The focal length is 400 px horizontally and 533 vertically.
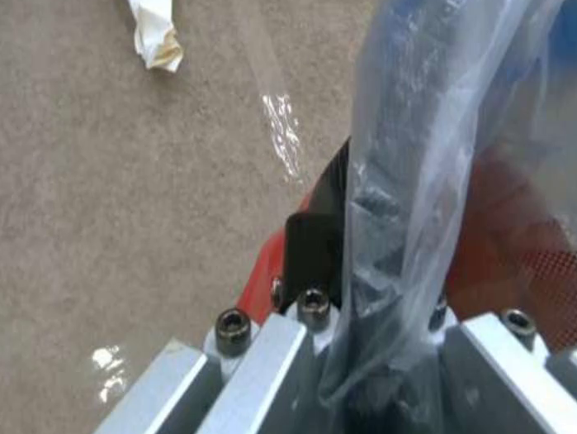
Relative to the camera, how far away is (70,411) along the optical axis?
40.8 centimetres

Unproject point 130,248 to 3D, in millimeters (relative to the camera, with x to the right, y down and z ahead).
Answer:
(-181, 27, 476)

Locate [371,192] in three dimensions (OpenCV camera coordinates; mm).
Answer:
(20, -4, 95)

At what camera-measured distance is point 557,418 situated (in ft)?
0.205

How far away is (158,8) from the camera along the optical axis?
1.910 ft

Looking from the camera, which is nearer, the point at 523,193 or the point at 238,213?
the point at 523,193

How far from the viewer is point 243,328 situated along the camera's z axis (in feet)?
0.311

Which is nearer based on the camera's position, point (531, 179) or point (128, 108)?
point (531, 179)

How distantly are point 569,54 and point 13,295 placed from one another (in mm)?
509

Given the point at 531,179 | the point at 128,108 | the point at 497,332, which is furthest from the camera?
the point at 128,108

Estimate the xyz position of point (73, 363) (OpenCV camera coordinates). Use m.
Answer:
(-0.218, 0.112, 0.424)

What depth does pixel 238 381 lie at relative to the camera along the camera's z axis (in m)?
0.076

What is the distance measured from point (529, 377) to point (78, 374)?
17.50 inches

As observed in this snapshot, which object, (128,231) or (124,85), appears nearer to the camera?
(128,231)

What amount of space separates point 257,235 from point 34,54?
368 millimetres

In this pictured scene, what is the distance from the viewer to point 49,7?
60.1 cm

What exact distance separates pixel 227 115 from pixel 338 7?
254 millimetres

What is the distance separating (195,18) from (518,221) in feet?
1.876

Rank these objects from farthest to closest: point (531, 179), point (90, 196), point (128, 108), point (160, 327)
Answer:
point (128, 108) → point (90, 196) → point (160, 327) → point (531, 179)

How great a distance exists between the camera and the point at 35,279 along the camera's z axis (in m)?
0.452

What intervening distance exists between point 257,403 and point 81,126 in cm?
53.8

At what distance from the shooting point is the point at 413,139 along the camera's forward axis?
9.0 centimetres

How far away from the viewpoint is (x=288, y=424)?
0.081 meters
